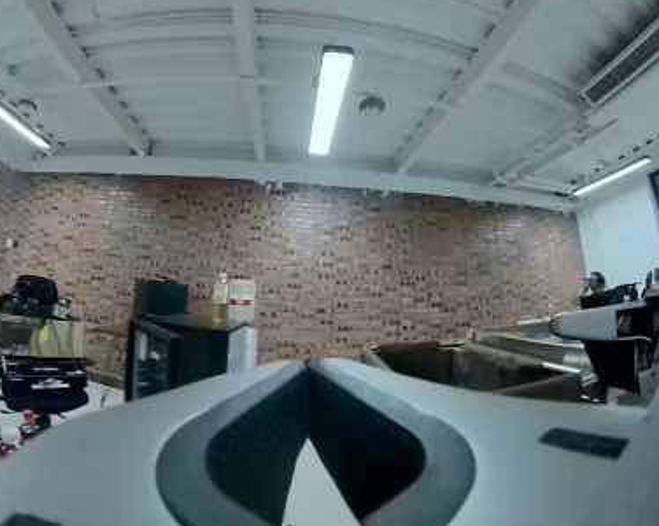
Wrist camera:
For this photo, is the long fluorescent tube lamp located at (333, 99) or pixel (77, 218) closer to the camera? the long fluorescent tube lamp located at (333, 99)
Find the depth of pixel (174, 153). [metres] 3.58 meters
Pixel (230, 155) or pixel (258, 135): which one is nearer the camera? pixel (258, 135)
